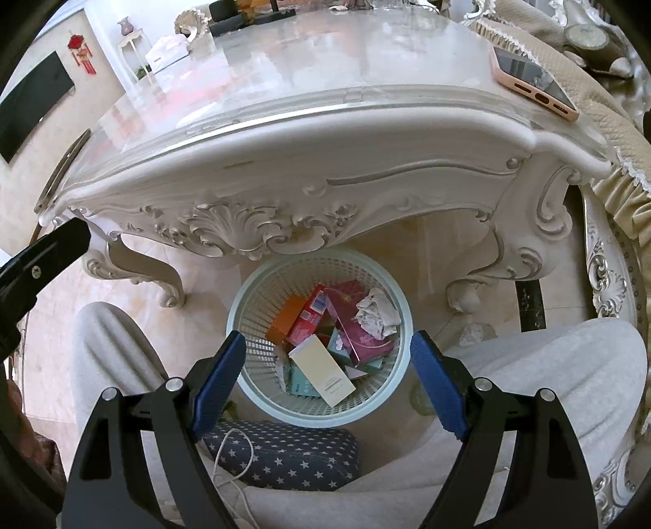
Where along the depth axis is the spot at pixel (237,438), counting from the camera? 24.2 centimeters
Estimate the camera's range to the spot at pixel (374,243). 60.5 centimeters
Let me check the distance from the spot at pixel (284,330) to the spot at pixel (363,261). 16.6 centimeters
